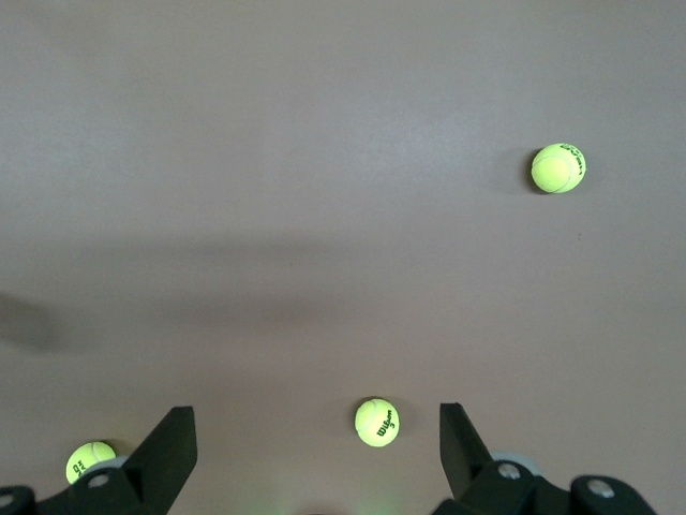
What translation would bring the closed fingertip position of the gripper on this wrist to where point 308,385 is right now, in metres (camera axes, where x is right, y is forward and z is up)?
(-0.050, 0.506, -0.144)

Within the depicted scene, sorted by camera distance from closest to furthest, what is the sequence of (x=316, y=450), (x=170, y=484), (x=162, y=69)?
1. (x=170, y=484)
2. (x=162, y=69)
3. (x=316, y=450)

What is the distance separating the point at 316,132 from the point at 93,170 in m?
0.34

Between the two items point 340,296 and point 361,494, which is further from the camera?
point 361,494

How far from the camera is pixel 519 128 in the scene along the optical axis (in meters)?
0.59

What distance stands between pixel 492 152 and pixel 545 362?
0.34 m

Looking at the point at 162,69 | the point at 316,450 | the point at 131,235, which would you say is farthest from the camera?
the point at 316,450

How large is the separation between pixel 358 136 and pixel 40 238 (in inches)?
20.09

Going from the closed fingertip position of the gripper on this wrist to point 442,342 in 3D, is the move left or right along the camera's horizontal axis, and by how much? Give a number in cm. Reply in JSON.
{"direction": "right", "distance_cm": 16.2}

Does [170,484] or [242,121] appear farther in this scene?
[242,121]

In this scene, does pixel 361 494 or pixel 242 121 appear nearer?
pixel 242 121

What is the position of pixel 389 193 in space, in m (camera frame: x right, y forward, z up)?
(0.064, 0.610, 0.096)

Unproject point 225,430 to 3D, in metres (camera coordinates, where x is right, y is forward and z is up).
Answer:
(-0.200, 0.687, -0.286)

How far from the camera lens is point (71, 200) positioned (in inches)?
24.40

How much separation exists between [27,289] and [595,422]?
0.94 m

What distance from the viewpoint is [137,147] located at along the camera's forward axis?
0.60 metres

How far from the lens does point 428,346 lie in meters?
0.65

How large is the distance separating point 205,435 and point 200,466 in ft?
0.20

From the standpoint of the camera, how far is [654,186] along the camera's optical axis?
599 mm

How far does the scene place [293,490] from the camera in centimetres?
70.7

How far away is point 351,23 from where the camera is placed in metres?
0.57

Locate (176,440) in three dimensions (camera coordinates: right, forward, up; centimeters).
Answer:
(-5.4, 13.2, -5.8)

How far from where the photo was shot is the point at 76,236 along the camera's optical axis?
2.067ft

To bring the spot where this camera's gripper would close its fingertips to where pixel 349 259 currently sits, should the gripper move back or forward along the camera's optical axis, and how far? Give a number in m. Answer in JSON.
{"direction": "forward", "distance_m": 0.465}

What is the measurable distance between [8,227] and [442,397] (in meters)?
0.73

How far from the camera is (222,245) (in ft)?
2.06

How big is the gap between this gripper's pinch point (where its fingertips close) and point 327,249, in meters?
0.47
